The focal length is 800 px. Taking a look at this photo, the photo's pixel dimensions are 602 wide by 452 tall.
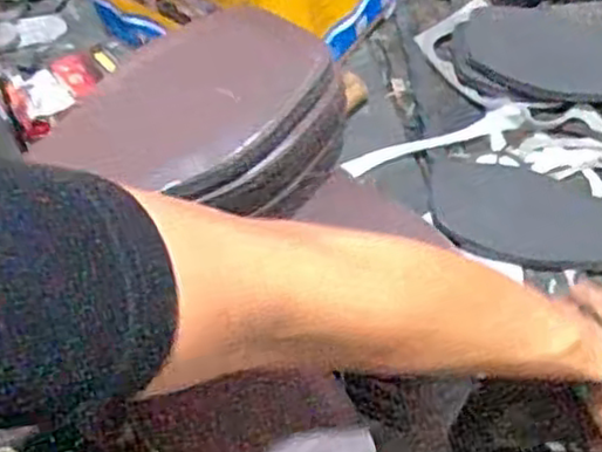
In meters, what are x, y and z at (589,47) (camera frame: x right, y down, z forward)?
(0.296, -0.183, 0.798)

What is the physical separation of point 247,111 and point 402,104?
0.384 m

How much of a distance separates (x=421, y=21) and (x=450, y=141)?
166 mm

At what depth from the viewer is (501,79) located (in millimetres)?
787

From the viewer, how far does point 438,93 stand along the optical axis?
79.5 centimetres

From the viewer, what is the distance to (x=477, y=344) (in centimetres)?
34.7

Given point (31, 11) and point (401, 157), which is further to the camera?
point (31, 11)

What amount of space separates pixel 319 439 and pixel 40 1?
627 mm

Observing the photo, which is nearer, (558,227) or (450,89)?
(558,227)

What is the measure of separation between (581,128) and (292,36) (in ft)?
1.340

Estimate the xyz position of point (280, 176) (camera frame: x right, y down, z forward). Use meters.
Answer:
(-0.011, -0.028, 0.459)

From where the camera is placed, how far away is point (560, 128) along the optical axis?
75.2 centimetres

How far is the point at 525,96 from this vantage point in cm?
77.2

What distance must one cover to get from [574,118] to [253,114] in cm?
43.7

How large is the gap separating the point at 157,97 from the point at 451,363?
0.220m

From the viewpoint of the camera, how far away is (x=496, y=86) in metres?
0.784

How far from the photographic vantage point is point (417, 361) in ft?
1.141

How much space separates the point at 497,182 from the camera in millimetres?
718

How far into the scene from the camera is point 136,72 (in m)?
0.461

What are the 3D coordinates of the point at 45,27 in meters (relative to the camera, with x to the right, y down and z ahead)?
(-0.256, -0.200, 0.862)
